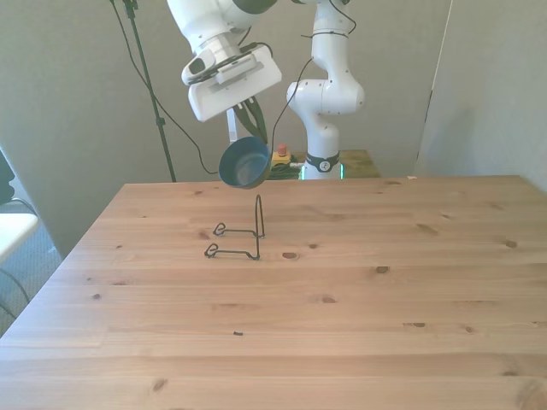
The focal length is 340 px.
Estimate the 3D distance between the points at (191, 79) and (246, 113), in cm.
12.6
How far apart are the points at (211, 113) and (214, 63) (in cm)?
9.3
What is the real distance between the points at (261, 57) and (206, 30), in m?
0.119
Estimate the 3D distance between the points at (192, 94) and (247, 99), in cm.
11.3
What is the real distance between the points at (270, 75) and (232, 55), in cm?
9.0
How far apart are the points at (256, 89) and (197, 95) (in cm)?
12.2
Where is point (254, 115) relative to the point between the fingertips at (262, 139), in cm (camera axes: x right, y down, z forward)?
-1.7, -4.6, -2.2
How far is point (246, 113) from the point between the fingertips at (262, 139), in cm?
6.6
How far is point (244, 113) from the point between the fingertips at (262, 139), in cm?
6.8
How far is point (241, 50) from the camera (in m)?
0.691
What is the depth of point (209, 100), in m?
0.670
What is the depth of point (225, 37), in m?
0.645
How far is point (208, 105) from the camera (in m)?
0.670
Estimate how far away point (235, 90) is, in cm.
68.3
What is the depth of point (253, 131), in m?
0.710
